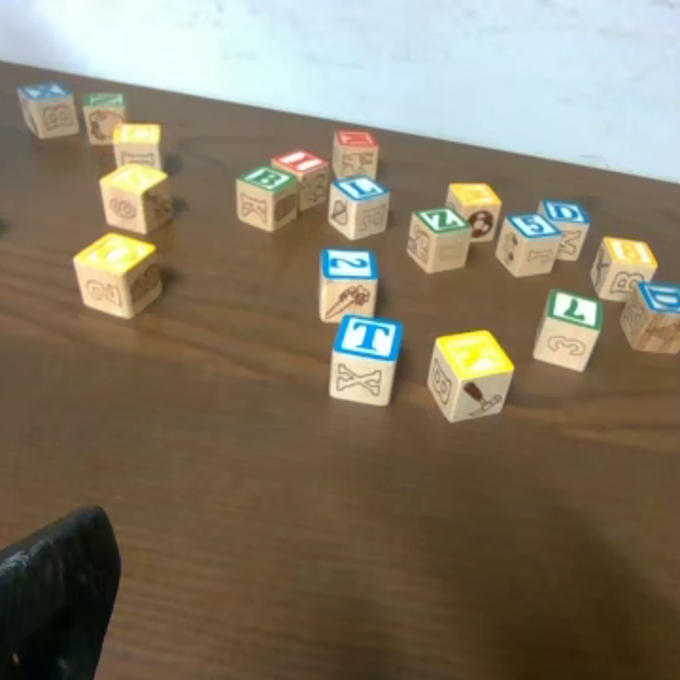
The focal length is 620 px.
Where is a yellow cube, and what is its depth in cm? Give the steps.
Position in the image: (116, 265)
Opposite edges: (109, 234), (128, 317)
Apparent size = √((128 - 109)² + (317 - 234)²) = 85 px
Physical size ≈ 4.5 cm
Distance = focal length × physical size / apparent size = 620 × 4.5 / 85 = 32.8 cm
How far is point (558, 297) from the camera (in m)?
0.335
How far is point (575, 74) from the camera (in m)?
0.522
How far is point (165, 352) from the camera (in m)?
0.307
